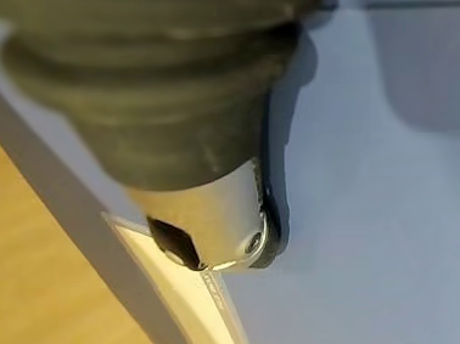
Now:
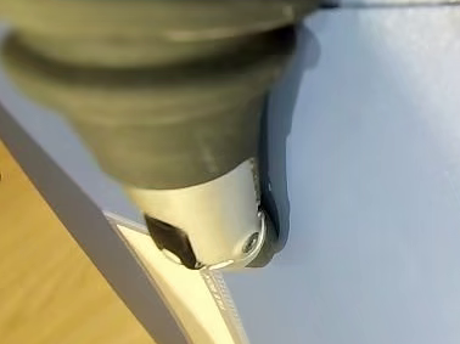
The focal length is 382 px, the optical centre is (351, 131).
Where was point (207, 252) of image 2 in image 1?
on the gripper
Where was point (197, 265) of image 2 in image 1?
on the gripper
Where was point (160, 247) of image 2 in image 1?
on the gripper
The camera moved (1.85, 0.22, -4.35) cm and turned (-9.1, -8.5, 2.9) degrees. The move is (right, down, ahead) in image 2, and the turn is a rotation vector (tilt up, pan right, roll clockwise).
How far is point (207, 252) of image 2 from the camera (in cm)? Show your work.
Match in image 1: it moves with the camera, so can't triangulate
Estimated depth ~ 10.7 cm
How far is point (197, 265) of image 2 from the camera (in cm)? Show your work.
Match in image 1: it moves with the camera, so can't triangulate
Estimated depth ~ 11.3 cm
